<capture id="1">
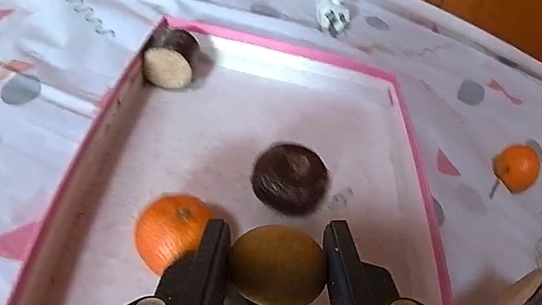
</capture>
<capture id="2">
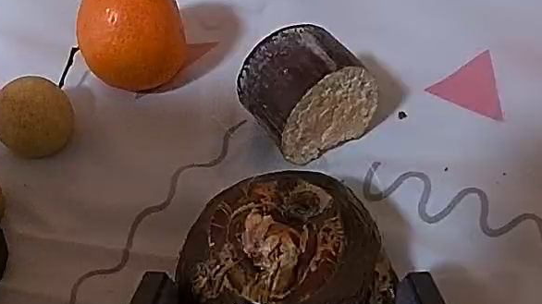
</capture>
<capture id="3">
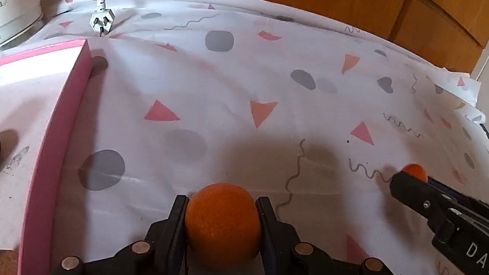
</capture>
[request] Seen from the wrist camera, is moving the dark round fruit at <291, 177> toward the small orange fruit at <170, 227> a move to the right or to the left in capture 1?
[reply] Left
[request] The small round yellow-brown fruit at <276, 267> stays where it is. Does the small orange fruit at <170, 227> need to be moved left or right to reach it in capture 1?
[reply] Right
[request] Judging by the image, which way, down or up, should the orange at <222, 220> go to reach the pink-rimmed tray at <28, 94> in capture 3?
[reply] Up
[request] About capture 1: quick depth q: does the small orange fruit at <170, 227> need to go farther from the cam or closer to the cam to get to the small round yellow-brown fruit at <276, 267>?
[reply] Closer
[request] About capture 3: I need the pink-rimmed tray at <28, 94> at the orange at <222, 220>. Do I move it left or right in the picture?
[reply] Right
